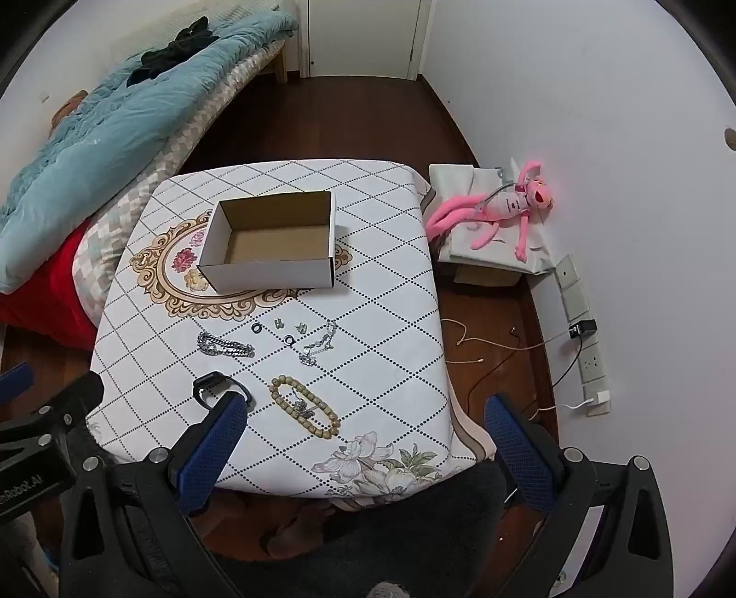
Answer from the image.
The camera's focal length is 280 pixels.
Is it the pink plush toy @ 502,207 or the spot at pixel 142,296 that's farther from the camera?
The pink plush toy @ 502,207.
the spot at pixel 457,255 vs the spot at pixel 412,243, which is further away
The spot at pixel 457,255.
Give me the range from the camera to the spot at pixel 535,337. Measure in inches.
31.5 inches.
